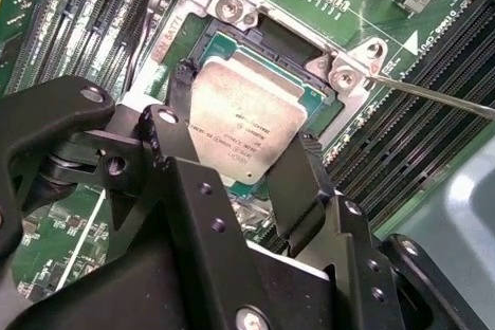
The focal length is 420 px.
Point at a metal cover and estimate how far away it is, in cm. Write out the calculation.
Pixel: (246, 115)
Endpoints: (192, 90), (286, 145)
Span in pixels = √((286 - 192)² + (145 - 90)²) = 109 px
Actual span ≈ 4.0 cm
Distance from the camera = focal length · actual span / span in pixels = 420 · 4.0 / 109 = 15.4 cm
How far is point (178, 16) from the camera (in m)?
0.14
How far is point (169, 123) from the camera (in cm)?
11.1
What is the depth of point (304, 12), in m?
0.14
